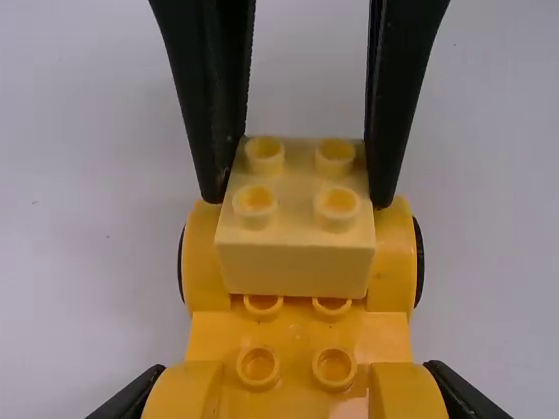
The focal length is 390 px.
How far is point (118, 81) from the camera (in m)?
0.188
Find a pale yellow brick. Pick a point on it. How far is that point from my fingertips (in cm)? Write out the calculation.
Where the fingertips would meet: pixel (299, 385), depth ≈ 9.5 cm
Pale yellow brick: pixel (295, 251), depth ≈ 7.8 cm
Ahead = object depth − fingertip depth = 7.8 − 9.5 = -1.7 cm
Right of the fingertips ≈ -0.1 cm
Down from the fingertips ≈ -3.3 cm
Total distance = √(ahead² + right² + down²) = √((-1.7)² + (-0.1)² + (-3.3)²) = 3.7 cm
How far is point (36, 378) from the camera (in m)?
0.106
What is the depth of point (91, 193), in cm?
14.5
